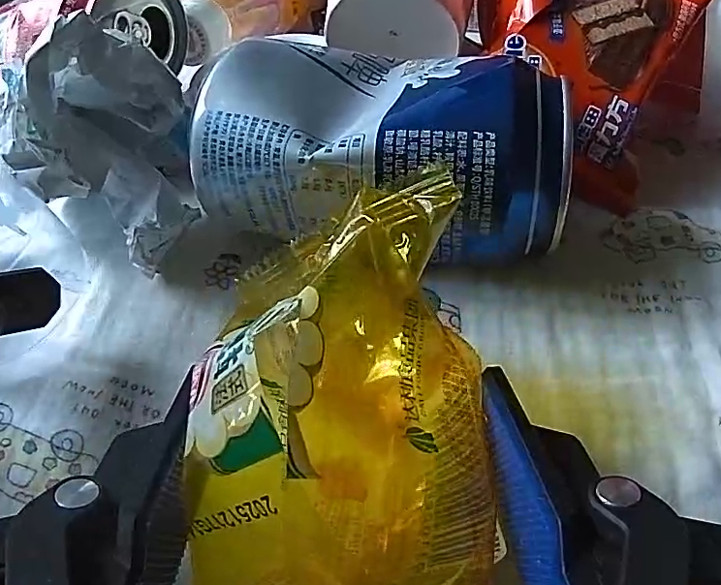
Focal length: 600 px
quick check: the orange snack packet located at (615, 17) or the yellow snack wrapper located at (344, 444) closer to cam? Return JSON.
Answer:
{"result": "yellow snack wrapper"}
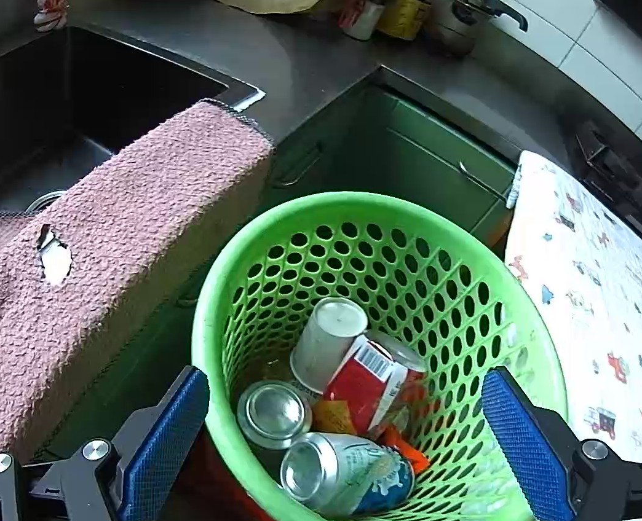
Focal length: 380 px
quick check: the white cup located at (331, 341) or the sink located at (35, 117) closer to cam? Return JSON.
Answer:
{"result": "white cup"}
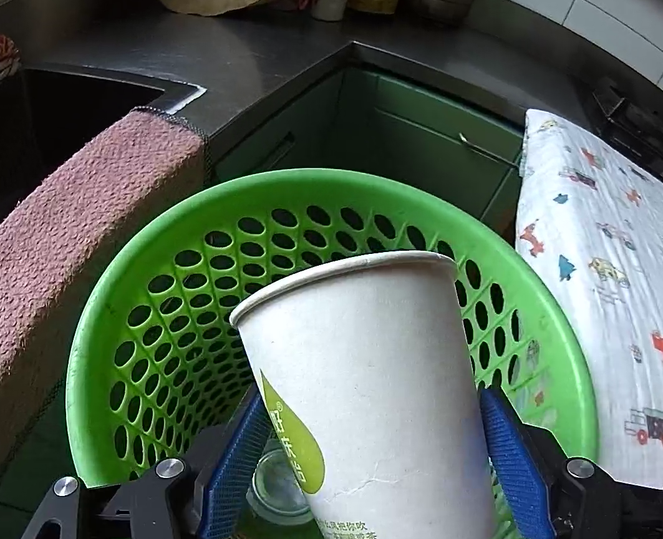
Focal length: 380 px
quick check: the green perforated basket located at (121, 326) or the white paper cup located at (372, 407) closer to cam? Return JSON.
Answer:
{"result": "white paper cup"}
